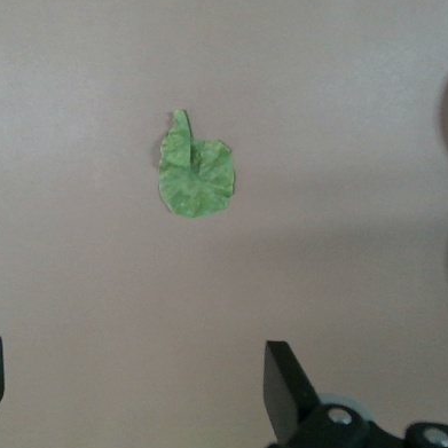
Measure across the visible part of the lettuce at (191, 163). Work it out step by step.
Actual size ≈ 10.1 cm
Opposite edges: (159, 163), (233, 163)
Size in the image = 233 - 159 = 74 px
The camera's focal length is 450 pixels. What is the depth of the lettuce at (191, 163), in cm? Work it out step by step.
Distance = focal length * actual size / size in the image = 450 * 10.1 / 74 = 61.4 cm
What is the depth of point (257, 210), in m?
0.624
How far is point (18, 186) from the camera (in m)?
0.625
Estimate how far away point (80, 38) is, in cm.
59.9
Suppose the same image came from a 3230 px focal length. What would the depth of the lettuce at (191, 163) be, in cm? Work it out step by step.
Distance = focal length * actual size / size in the image = 3230 * 10.1 / 74 = 440.9 cm
